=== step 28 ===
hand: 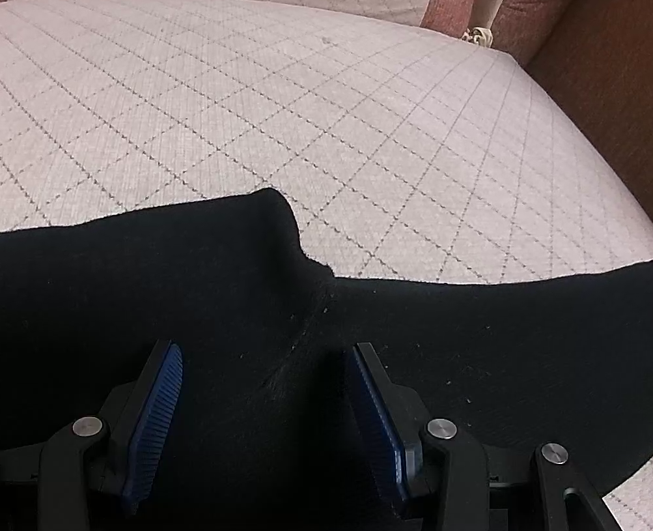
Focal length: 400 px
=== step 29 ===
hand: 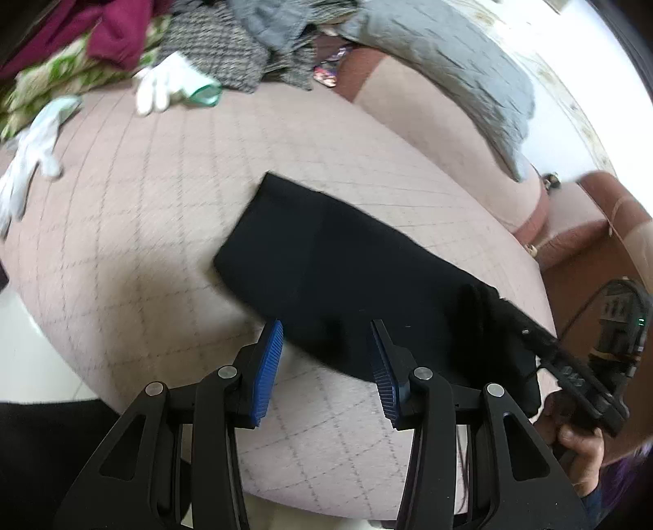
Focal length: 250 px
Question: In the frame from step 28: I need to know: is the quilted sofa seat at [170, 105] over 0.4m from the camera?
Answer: no

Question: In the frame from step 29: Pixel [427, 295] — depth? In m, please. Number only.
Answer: 0.219

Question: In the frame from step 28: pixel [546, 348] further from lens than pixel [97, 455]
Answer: yes

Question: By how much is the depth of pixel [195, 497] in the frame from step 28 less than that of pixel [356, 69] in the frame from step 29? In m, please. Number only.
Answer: 0.412

